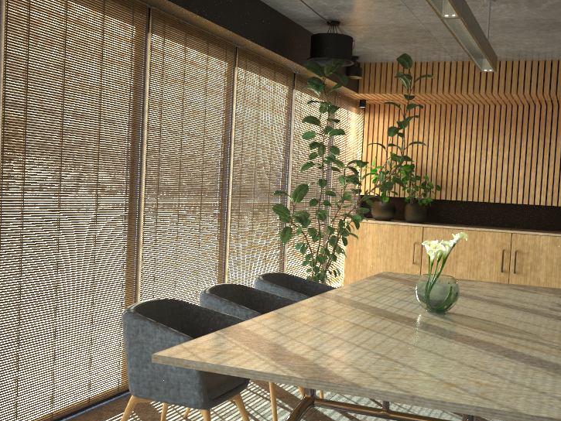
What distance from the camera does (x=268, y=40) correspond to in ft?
22.7

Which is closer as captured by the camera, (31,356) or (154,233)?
(31,356)

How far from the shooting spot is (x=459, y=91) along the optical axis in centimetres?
904

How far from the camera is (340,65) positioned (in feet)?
23.9

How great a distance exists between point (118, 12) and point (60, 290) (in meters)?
2.06

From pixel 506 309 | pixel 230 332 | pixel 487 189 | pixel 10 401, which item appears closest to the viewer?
pixel 230 332

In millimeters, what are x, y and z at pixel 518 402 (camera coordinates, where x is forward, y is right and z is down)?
(2612, 924, 746)

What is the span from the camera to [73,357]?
491 centimetres

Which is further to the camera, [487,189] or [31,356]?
[487,189]

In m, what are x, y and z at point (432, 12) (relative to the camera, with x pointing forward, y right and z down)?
(6.71, 1.49, -1.95)

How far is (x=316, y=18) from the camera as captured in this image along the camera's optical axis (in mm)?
7273

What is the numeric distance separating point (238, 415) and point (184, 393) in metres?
1.27

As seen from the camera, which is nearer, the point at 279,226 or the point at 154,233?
the point at 154,233

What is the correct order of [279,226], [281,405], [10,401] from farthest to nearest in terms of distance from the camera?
1. [279,226]
2. [281,405]
3. [10,401]

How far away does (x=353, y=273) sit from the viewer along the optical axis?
1023 centimetres

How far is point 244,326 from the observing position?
12.5 ft

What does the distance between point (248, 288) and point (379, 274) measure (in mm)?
1588

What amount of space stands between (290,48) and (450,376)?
5.14m

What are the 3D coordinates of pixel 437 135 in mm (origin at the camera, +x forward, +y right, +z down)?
(10284, 2377, -1142)

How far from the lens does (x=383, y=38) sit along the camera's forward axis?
7976mm

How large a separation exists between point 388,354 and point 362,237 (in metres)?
6.91

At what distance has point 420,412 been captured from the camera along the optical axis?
530 centimetres

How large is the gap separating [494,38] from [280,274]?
3.75 meters
